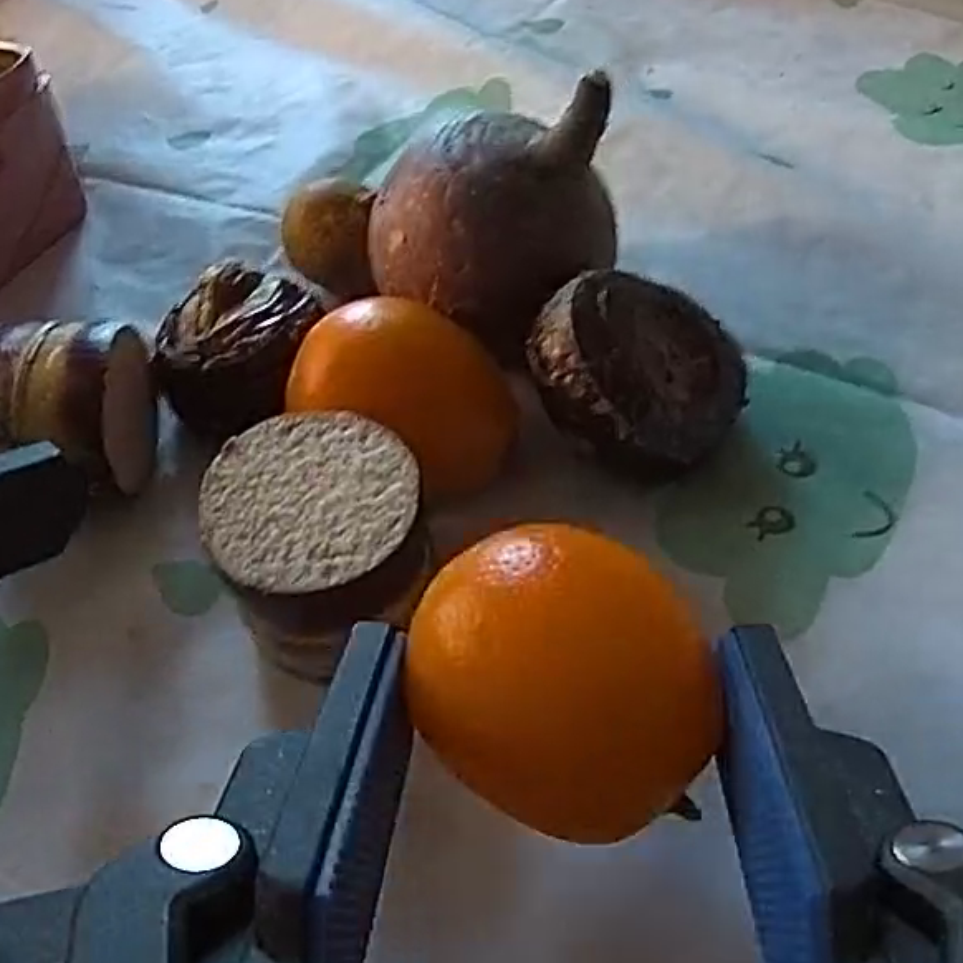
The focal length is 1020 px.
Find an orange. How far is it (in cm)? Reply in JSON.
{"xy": [556, 662], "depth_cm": 10.2}
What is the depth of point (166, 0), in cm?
35.0
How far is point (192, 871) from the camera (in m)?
0.070
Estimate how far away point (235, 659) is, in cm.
15.4
